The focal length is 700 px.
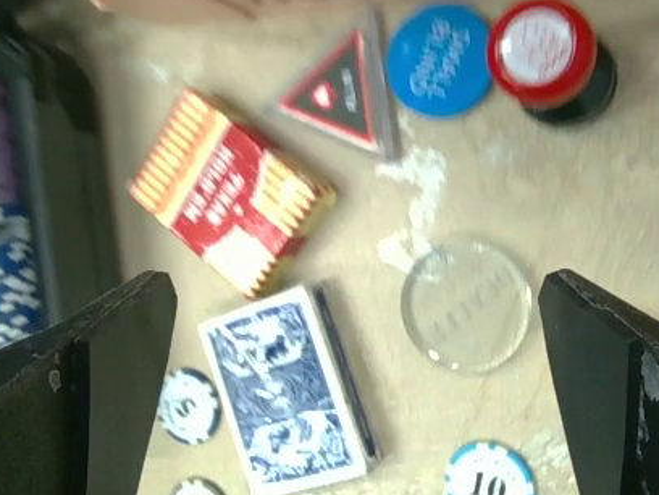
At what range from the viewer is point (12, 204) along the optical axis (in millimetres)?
350

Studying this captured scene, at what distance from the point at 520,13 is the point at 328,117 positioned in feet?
0.405

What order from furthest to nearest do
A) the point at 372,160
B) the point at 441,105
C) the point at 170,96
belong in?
the point at 170,96 > the point at 372,160 > the point at 441,105

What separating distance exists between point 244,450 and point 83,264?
125 mm

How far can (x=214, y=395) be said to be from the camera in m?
0.371

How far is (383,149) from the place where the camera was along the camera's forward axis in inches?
12.56

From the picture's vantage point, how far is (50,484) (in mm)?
95

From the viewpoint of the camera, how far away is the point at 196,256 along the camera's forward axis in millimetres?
372

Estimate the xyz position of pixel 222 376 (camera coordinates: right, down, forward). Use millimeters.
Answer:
(-52, 62, 349)

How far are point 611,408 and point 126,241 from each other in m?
0.324

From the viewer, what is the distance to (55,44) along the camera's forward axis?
404mm

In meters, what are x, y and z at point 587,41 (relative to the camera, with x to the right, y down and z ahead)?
(0.081, -0.065, 0.213)

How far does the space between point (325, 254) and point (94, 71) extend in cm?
17.3

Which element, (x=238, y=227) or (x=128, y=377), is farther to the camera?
(x=238, y=227)

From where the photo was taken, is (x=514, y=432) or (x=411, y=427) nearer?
(x=514, y=432)

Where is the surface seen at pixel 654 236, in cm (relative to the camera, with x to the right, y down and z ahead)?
(13.1, -0.4, 27.5)

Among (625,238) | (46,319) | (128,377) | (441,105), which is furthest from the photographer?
(46,319)

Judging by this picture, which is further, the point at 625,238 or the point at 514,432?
the point at 514,432

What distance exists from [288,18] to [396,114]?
0.244ft

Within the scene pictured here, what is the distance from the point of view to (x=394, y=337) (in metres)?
0.327

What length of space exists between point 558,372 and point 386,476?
0.215 m

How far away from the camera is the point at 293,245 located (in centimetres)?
33.5

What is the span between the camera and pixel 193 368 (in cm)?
37.8
